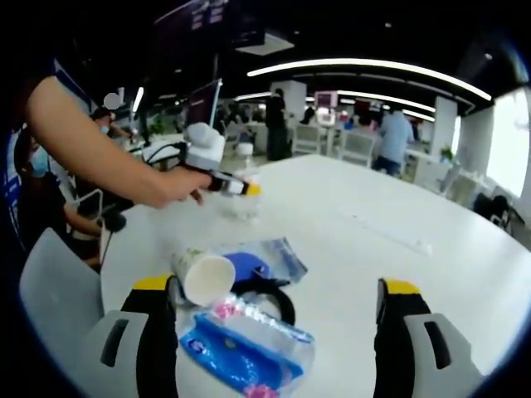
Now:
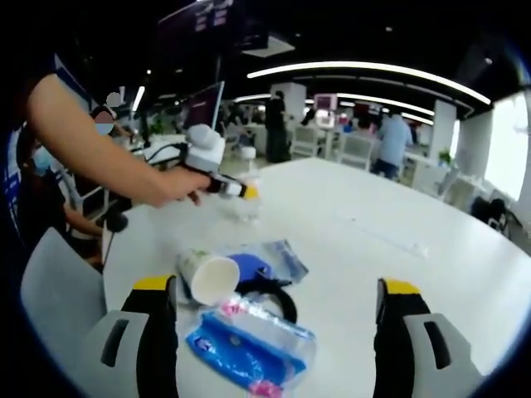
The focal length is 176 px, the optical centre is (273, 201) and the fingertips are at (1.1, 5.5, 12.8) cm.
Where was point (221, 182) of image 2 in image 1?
[223, 180]
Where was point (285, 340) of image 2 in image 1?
[281, 343]
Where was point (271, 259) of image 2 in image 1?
[269, 258]
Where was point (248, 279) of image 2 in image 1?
[244, 278]
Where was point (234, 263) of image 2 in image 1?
[229, 262]
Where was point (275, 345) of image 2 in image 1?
[270, 348]
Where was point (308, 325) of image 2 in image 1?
[306, 327]
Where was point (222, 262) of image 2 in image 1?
[217, 261]
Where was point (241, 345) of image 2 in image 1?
[236, 348]
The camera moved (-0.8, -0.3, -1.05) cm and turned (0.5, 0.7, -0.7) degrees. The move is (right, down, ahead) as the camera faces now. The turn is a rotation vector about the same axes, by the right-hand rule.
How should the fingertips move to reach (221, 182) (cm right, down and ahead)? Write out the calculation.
In image 1: (223, 180)
Lens distortion: small
With the camera's turn undone = (223, 180) rotated by (-0.5, -0.7, 0.7) degrees = (221, 181)
Disparity in y = 181 - 182 = -1 px, too small to triangulate
Depth: about 31.1 cm
Right of the camera: about -9.5 cm
Down from the camera: about -3.6 cm
Offset = (right, down, depth) - fingertips = (-9.5, -3.6, 31.1) - (1.1, 5.5, 12.8) = (-10.6, -9.1, 18.3) cm
Is that point where the fingertips would close? no
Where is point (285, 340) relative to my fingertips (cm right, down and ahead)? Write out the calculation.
In image 1: (281, 343)
Lens distortion: too large to triangulate
Depth: about 14.4 cm
Right of the camera: about 1.3 cm
Down from the camera: about 14.8 cm
Offset = (right, down, depth) - fingertips = (1.3, 14.8, 14.4) - (1.1, 5.5, 12.8) = (0.2, 9.3, 1.6) cm
Is that point where the fingertips would close? no
